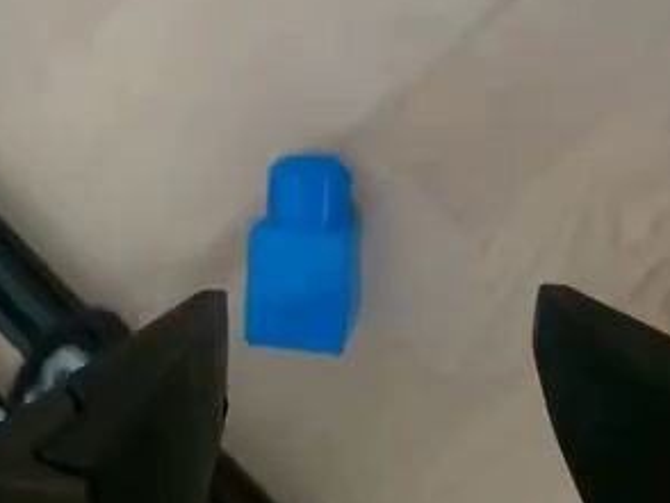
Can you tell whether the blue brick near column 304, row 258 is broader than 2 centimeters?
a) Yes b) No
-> a
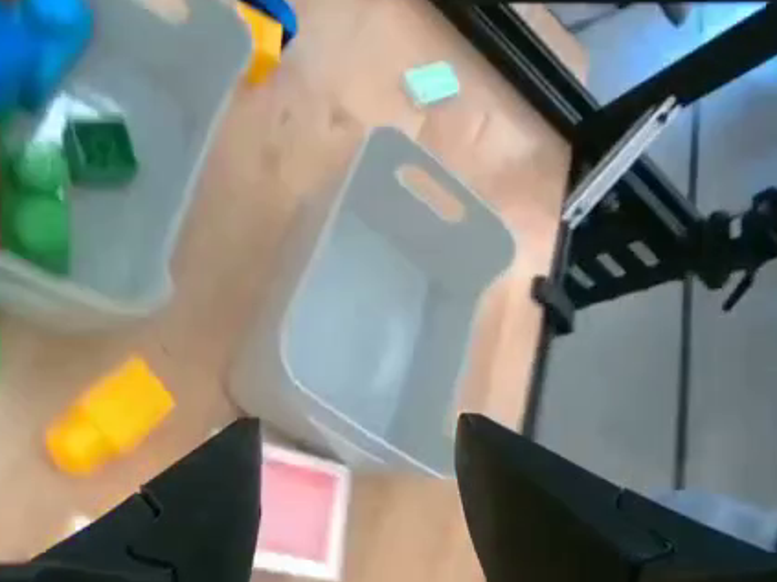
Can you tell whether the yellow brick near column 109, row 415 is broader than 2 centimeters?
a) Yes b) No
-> a
